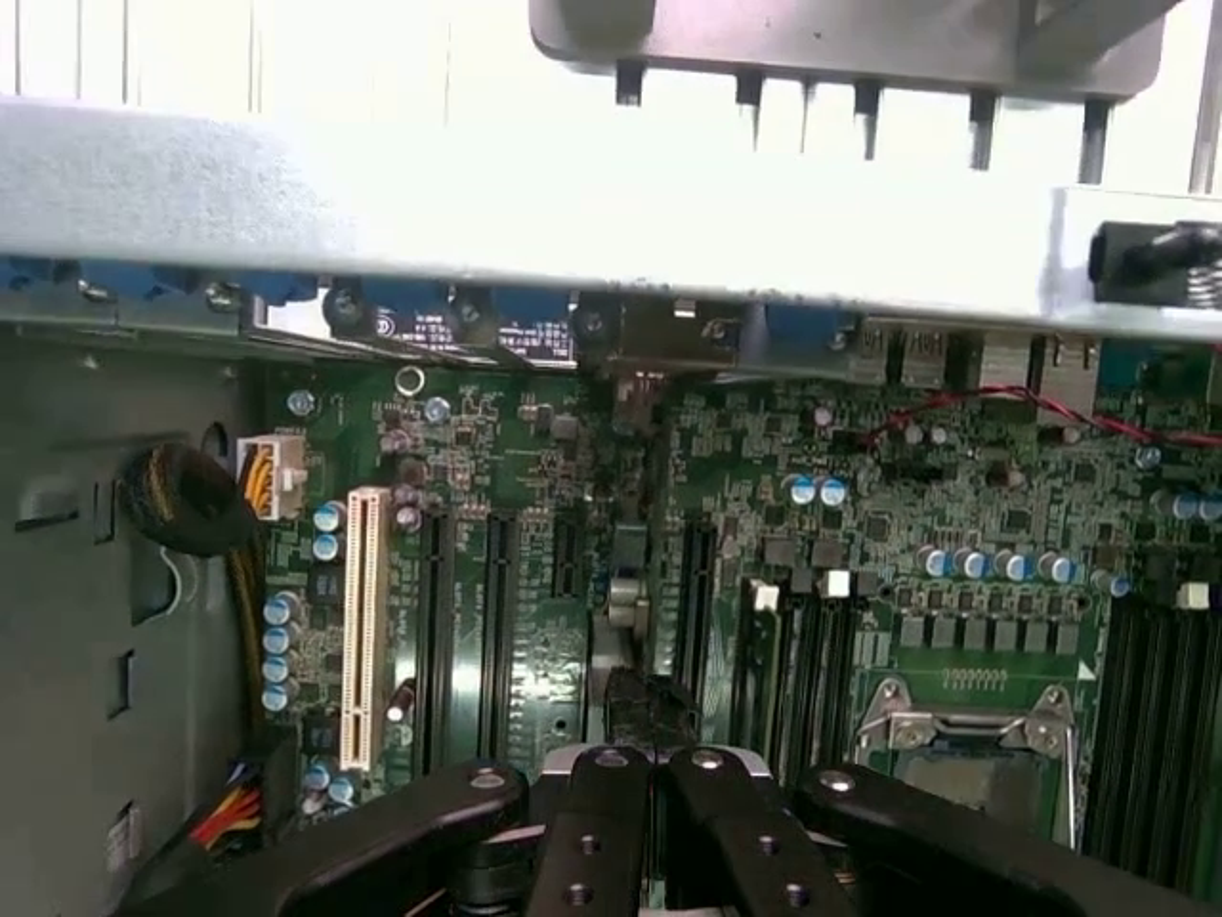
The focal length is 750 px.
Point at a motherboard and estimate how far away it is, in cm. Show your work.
Location: (930, 581)
Endpoints: (268, 608), (1209, 616)
Span in the image = √((1209 - 268)² + (616 - 608)²) = 941 px
Physical span ≈ 30.0 cm
Distance = focal length · physical span / span in the image = 750 · 30.0 / 941 = 23.9 cm
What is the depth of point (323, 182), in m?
0.080
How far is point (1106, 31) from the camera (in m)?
0.228
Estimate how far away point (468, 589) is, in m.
0.237
